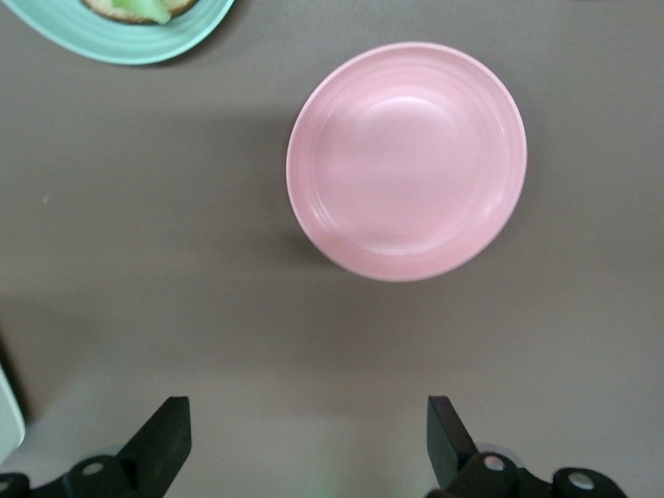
Figure out whether the pink plate @ x=407, y=162 or the point at x=346, y=372 is nearer the camera.
the pink plate @ x=407, y=162
Tell me the distance from the camera to the point at x=530, y=371. Round it.
18 inches
Now find how far the pink plate @ x=407, y=162 is from the point at x=346, y=372. Round it.
10 inches
If you measured straight from the point at x=42, y=303 to the point at x=531, y=170 with a ruler, what would you get? Round it.
20 inches
